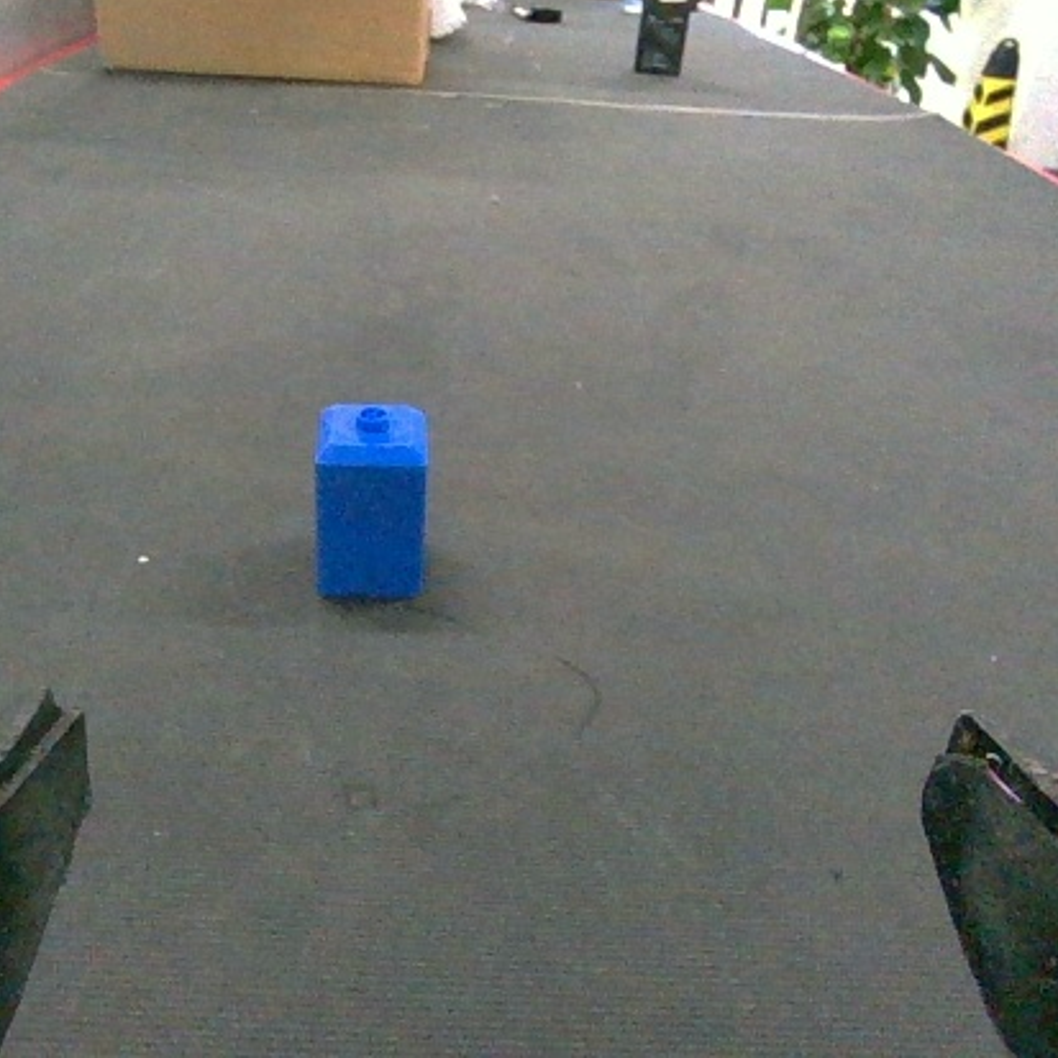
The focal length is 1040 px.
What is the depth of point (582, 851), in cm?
34.3
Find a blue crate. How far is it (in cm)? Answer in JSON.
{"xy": [370, 444], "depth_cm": 42.1}
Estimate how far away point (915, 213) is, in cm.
103.2
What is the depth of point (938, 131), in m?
1.361
